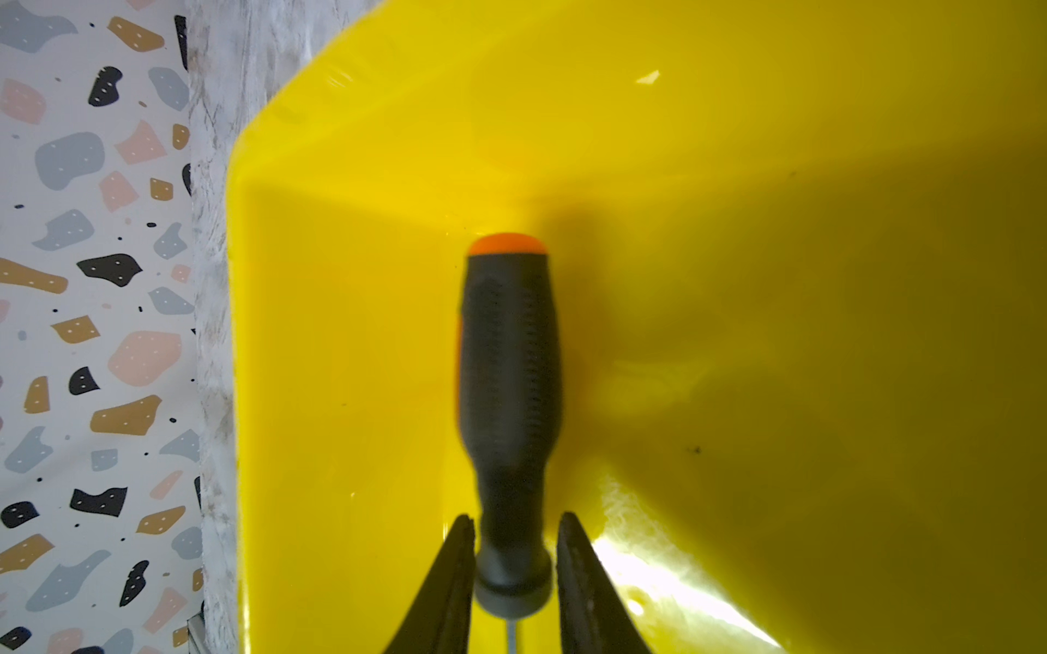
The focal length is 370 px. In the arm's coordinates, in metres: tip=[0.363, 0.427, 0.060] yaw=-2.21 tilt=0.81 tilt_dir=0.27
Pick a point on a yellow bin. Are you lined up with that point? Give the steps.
Yellow bin: pixel (340, 350)
Where the gripper would land if lowered vertically: (572, 489)
Error right in the image ~ -0.052 m
Error up in the image ~ 0.042 m
Image right, in the arm's axes = (cos(yaw), sin(yaw)) = (cos(-2.21), sin(-2.21)) = (-0.597, -0.803)
Image up, in the arm's axes = (-sin(yaw), cos(yaw)) = (0.803, -0.597)
Move = error right * image right + error up * image up = -0.052 * (-0.597, -0.803) + 0.042 * (0.803, -0.597) = (0.065, 0.017) m
Target = tip + move = (0.363, 0.427) + (0.065, 0.017) = (0.428, 0.444) m
Distance to move = sqrt(0.065**2 + 0.017**2) = 0.067 m
Lined up (within 0.02 m)? 0.067 >= 0.02, so no
